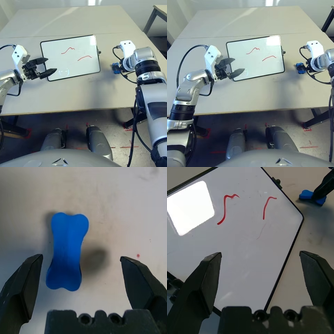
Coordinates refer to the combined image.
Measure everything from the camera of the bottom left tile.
Measure the eraser seen at 66,252 for me, longest side. [millimetres] Roughly is fine.

64 millimetres.

Distance of the eraser seen at 66,252 from the lens (millimetres)? Roughly is fine.

116 millimetres.

